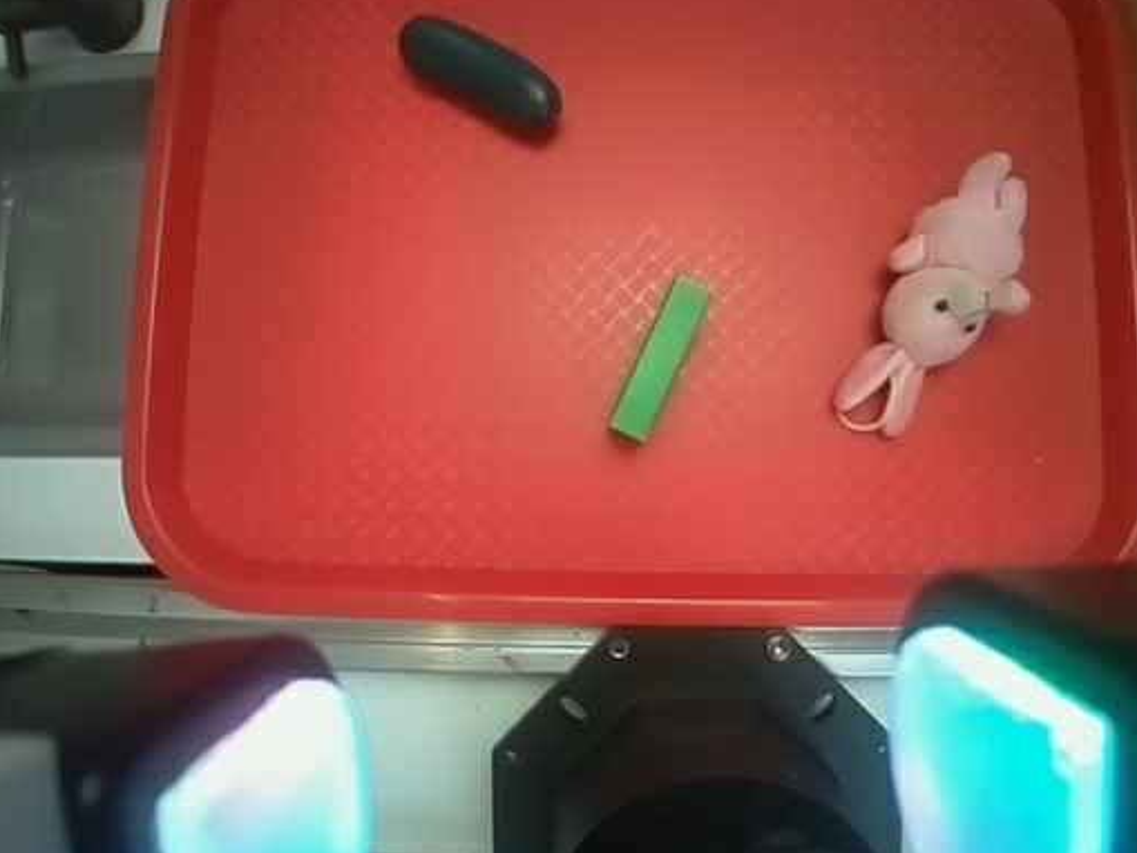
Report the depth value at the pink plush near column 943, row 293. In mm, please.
The pink plush near column 943, row 293 sits about 278 millimetres away.
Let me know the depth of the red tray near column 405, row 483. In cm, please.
Depth: 29.2 centimetres.
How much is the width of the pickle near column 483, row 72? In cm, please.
Around 2.6 centimetres, I'd say.
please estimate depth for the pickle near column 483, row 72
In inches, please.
Roughly 11.2 inches from the viewpoint.
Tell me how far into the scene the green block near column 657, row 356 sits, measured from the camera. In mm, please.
That's 274 millimetres.
